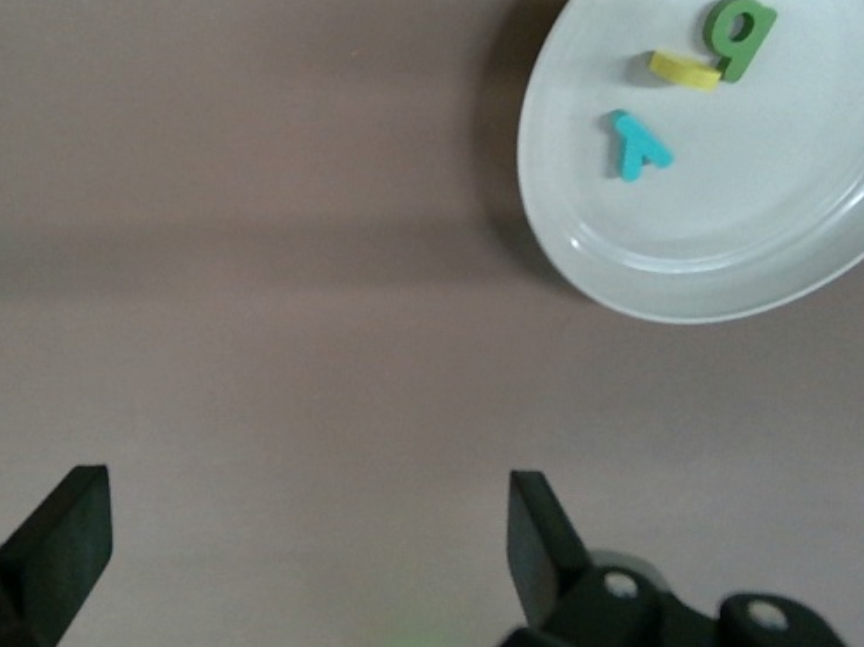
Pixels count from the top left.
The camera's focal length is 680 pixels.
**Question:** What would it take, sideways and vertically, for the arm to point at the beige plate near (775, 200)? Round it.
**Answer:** Right by 0.21 metres, up by 0.06 metres.

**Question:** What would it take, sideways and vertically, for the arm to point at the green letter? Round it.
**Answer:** Right by 0.17 metres, up by 0.13 metres.

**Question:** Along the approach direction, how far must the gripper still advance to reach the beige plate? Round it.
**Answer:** Approximately 0.17 metres.

